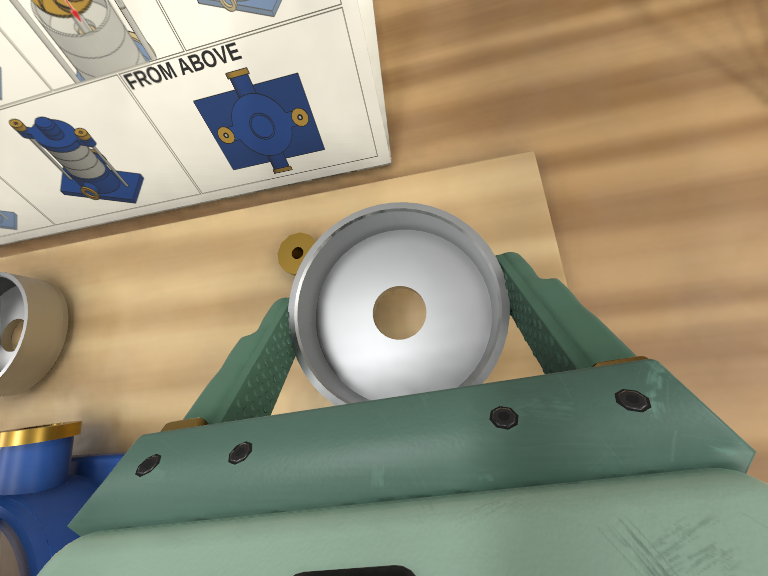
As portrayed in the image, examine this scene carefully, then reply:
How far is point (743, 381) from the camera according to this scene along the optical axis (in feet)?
0.575

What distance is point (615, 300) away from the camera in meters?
0.197

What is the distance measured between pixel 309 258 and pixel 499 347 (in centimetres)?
9.2

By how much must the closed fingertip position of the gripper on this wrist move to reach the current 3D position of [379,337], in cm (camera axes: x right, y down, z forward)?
(-0.7, 2.1, 0.4)

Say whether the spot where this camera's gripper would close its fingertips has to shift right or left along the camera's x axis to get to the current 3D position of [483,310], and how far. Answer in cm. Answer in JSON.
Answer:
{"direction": "right", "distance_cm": 4.2}

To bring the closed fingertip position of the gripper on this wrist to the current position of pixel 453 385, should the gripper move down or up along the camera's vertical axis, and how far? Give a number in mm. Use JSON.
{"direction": "down", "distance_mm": 41}

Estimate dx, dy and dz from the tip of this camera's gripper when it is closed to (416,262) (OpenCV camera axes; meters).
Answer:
(0.012, -0.016, 0.009)

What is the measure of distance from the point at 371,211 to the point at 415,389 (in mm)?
85

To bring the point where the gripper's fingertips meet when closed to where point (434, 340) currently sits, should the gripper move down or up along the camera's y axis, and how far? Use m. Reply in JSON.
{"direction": "down", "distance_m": 0.022}

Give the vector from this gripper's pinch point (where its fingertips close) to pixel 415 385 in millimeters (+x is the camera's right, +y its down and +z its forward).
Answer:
(10, 42, -4)

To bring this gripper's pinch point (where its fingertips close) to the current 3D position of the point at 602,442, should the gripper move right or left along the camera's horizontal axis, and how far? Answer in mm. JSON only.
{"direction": "right", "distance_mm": 28}

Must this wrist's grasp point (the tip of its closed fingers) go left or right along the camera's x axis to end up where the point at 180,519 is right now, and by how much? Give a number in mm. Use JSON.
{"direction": "left", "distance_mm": 40}

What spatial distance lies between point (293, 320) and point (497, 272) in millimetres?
91

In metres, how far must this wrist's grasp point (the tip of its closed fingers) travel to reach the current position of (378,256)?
0.025

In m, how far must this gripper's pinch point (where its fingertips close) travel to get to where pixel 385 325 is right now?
0.061

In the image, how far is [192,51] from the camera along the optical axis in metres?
0.194

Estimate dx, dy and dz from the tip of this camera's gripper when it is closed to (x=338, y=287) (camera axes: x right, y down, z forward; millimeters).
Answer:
(-29, -3, 14)

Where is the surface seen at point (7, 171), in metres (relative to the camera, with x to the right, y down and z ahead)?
(-0.299, -0.093, 0.253)

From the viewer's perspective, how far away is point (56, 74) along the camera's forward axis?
204mm

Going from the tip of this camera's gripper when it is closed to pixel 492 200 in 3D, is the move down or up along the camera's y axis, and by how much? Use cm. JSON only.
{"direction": "up", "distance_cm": 6.2}
